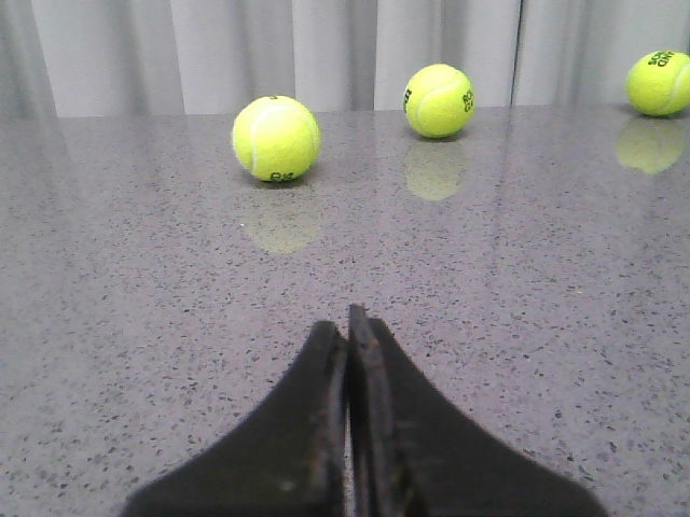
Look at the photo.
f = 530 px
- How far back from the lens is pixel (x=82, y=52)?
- 623 millimeters.
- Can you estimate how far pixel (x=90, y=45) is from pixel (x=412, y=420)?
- 672 millimeters.
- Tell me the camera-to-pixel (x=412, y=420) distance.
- 76 millimeters.
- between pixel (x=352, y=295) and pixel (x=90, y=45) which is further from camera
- Pixel (x=90, y=45).
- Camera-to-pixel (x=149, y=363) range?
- 233 millimeters.
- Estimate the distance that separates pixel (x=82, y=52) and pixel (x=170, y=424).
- 564 millimeters.
